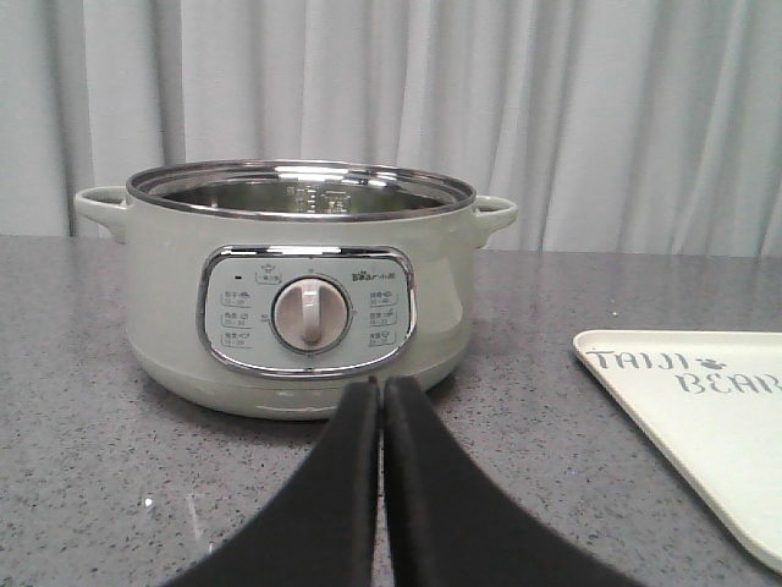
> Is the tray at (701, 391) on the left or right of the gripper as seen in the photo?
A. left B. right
B.
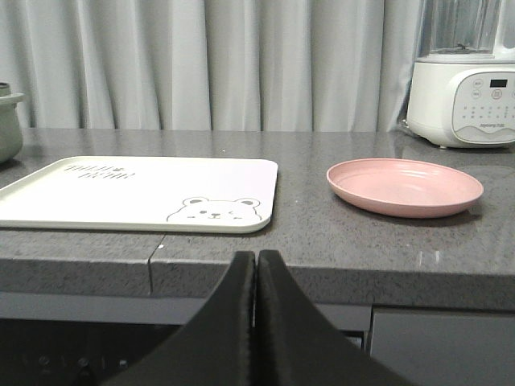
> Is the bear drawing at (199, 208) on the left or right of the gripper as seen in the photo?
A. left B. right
A.
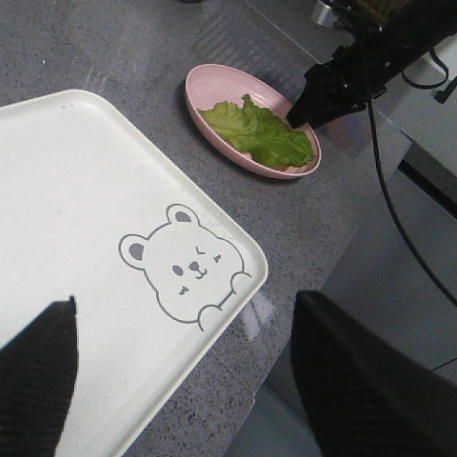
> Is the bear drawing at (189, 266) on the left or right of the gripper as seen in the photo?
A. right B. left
A.
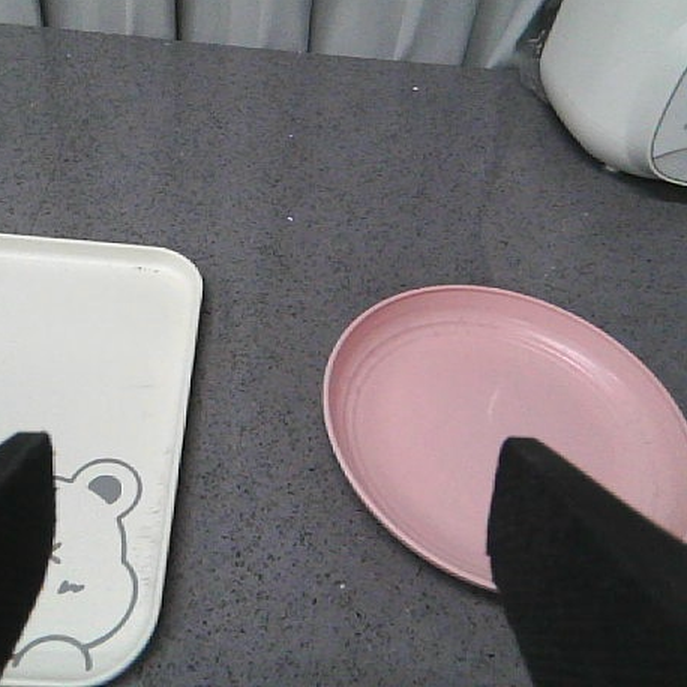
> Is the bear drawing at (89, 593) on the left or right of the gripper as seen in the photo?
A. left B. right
A.
